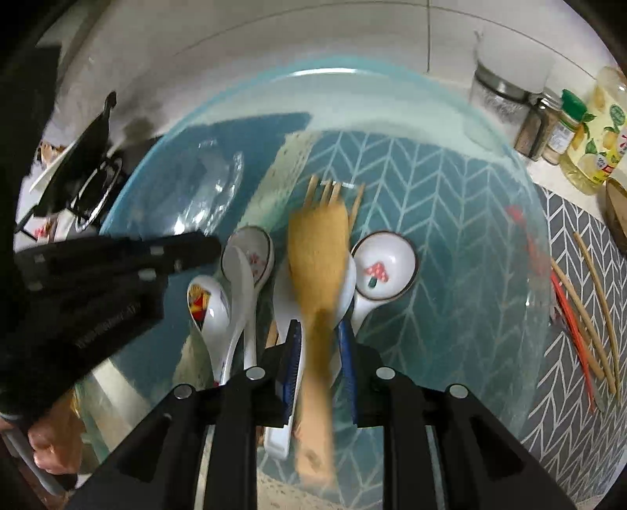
What's farther from the viewpoint: the surface at [373, 394] or the surface at [454, 98]?
Options: the surface at [373, 394] | the surface at [454, 98]
=> the surface at [454, 98]
Please estimate how far the surface at [454, 98] lies from the surface at [390, 307].
Options: 308 millimetres | 515 millimetres
=> 308 millimetres
is the surface at [270, 160] behind the surface at [390, 307] depth-wise
Options: No | Yes
=> Yes
Estimate the distance between the camera and the surface at [189, 372].
Options: 342 millimetres | 180 millimetres | 94 millimetres | 649 millimetres
=> 180 millimetres
Distance of the surface at [368, 332] from the lens?
Options: 85 millimetres | 173 millimetres
=> 173 millimetres
Give me the depth of the surface at [292, 284].
Options: 317 millimetres | 163 millimetres
=> 163 millimetres
